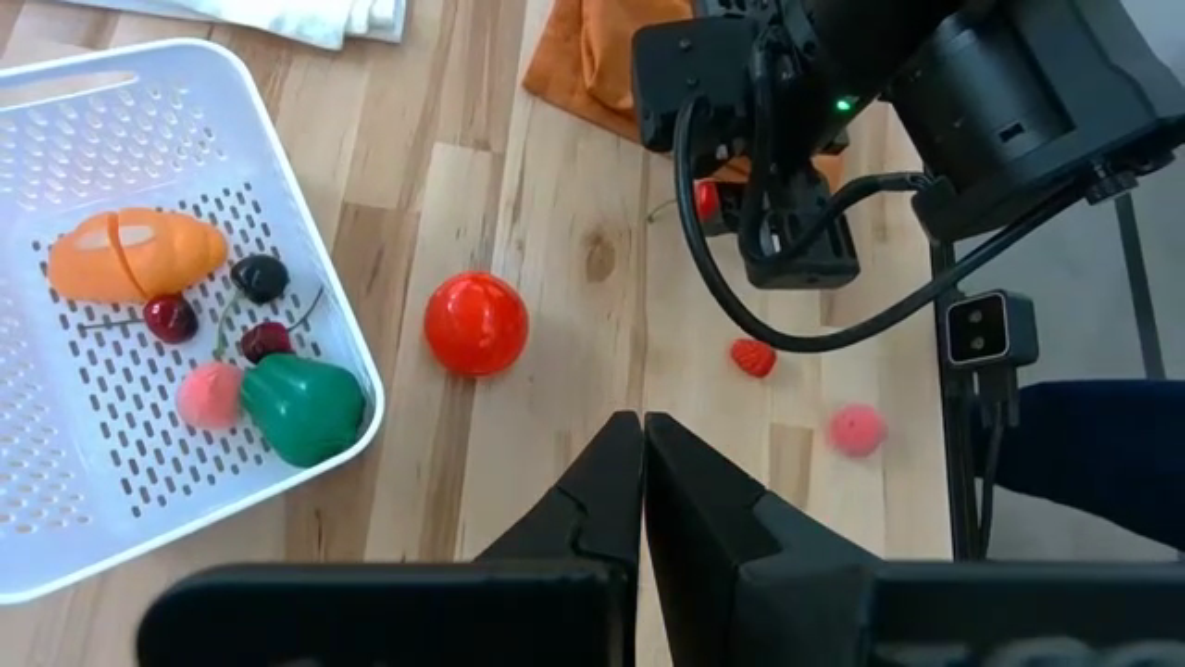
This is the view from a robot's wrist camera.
Write the position of the cherry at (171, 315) relative to the camera as x, y, z, in centimeters, using the axes x right, y down, z forward.
Answer: (-20.5, -1.1, 28.6)
What is the camera-relative position of the green toy pepper, in centimeters, with the axes x right, y down, z forward?
Answer: (-13.4, 2.6, 27.1)
